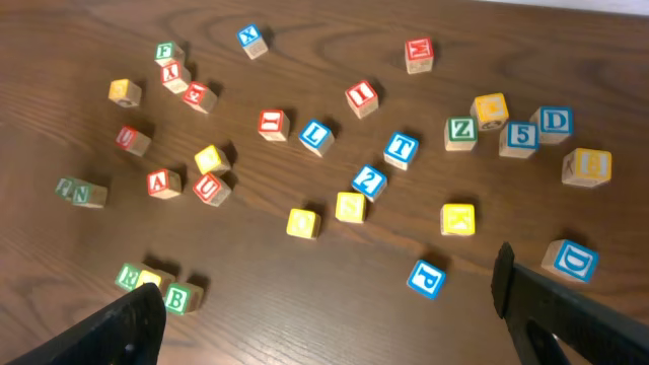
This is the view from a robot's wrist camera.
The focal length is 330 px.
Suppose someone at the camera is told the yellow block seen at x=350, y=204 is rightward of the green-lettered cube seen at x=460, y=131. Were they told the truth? No.
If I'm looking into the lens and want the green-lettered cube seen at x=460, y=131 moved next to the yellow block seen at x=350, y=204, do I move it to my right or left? Right.
